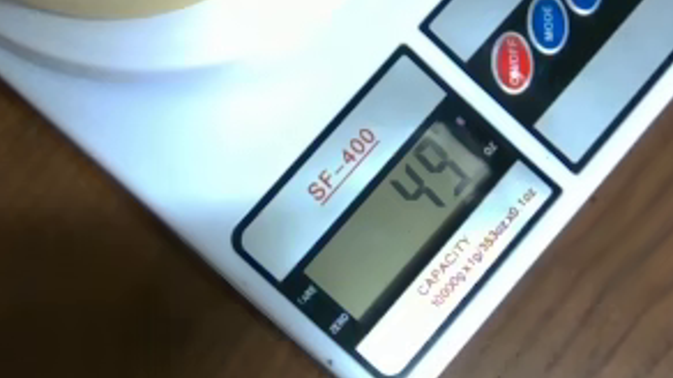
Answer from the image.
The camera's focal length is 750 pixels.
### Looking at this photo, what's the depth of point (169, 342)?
7.1 in

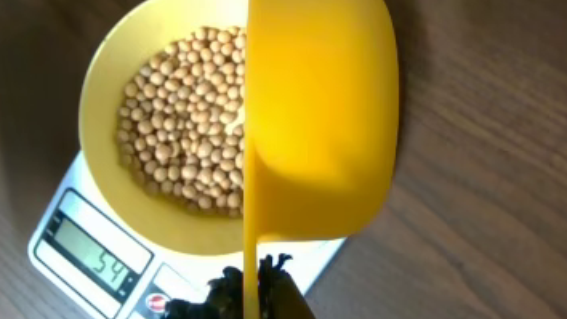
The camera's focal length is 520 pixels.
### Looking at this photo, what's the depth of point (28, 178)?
13.0 in

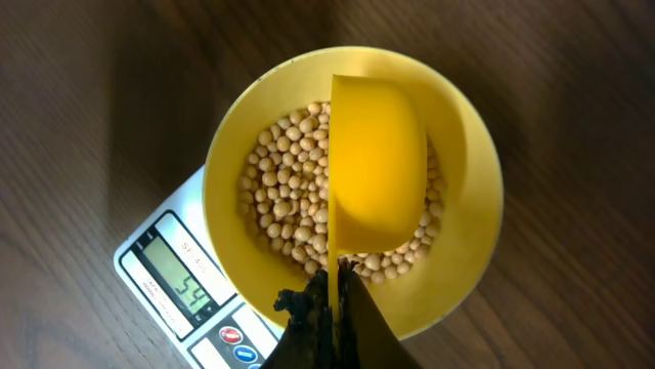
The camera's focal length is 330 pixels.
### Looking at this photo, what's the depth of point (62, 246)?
9.2 in

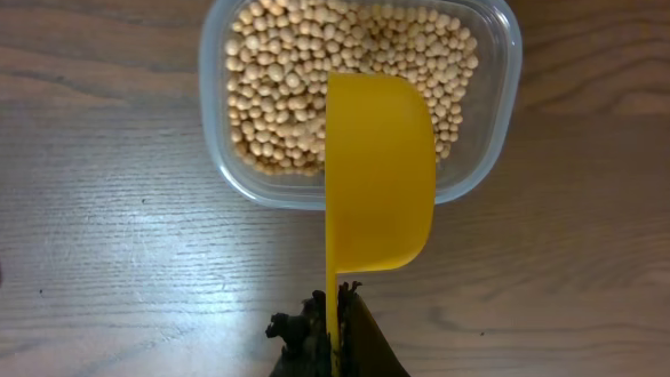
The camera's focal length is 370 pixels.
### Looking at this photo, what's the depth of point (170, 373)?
12.2 in

